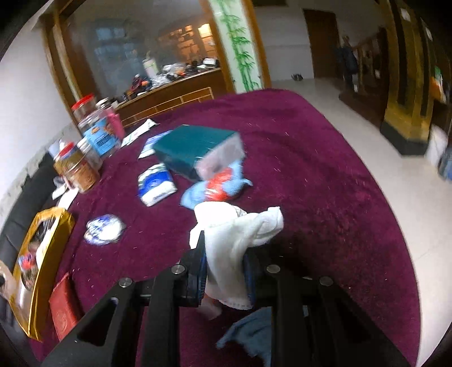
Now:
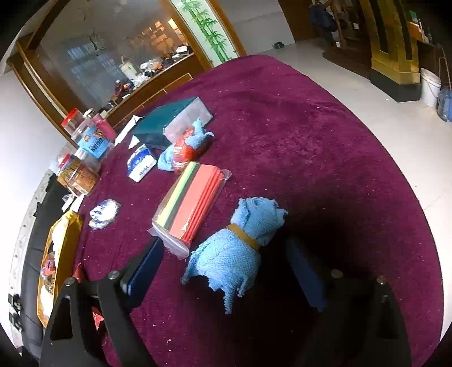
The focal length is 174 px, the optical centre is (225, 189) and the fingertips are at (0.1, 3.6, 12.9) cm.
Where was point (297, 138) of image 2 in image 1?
[334, 211]
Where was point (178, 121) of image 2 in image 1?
[213, 156]
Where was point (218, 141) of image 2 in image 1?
[252, 190]
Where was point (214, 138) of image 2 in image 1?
[249, 186]
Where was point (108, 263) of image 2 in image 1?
[105, 289]
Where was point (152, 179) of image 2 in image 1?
[168, 211]
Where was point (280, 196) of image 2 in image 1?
[315, 271]
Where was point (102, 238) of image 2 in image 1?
[99, 256]
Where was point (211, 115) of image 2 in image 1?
[245, 155]
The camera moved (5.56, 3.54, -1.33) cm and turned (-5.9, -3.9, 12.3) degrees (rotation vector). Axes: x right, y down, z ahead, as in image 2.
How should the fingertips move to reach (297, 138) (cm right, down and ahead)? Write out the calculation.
Same point in image 1: (334, 211)
Lens distortion: too large to triangulate
Estimated depth ≈ 17.0 cm
Right of the camera ≈ 7.7 cm
Down from the camera ≈ -5.5 cm
From the fingertips = (right, down, depth) - fingertips = (7.7, -5.5, 17.0) - (0.1, 3.6, 12.9) = (7.6, -9.1, 4.1) cm
Is that point where the fingertips would close? no
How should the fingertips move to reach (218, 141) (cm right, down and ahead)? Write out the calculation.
Same point in image 1: (252, 190)
Lens distortion: small
Corrected for the turn = (252, 190) rotated by (5.9, 3.9, -12.3) degrees = (262, 165)
Disparity in x = 262 - 218 = 44 px
Pixels from centre = 262 - 225 = 37 px
Depth = (focal length · move right - pixels from centre · move ahead) / disparity = (174 · 5.56 - 37 · (-1.33)) / 44 = (967.44 - (-49.21)) / 44 = 1016.65 / 44 = 23.1 cm
Right of the camera ≈ -1.0 cm
Down from the camera ≈ -6.6 cm
From the fingertips = (right, down, depth) - fingertips = (-1.0, -6.6, 23.1) - (0.1, 3.6, 12.9) = (-1.1, -10.2, 10.2) cm
Is that point where the fingertips would close? no
